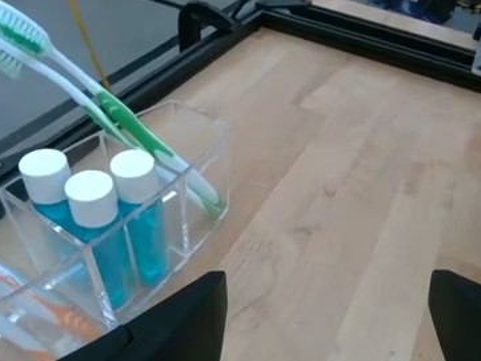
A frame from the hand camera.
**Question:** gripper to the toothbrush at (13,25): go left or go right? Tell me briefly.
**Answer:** Left, judging by the image.

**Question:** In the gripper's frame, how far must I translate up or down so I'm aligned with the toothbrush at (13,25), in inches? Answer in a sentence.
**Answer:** Go 2.7 in up.

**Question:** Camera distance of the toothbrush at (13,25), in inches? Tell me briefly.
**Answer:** 8.3 in.

